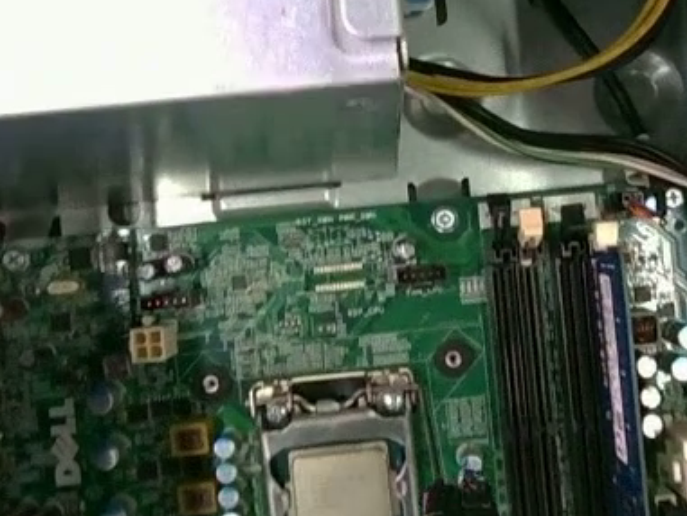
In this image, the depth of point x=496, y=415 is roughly 22.1 centimetres.
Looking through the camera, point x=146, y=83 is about 8.1 centimetres away.
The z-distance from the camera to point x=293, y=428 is 21.7 centimetres.
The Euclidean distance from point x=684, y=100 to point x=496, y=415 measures 12.0 centimetres.
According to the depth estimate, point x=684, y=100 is 22.3 centimetres from the camera.
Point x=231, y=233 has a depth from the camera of 22.3 centimetres.
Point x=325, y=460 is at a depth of 21.7 centimetres.
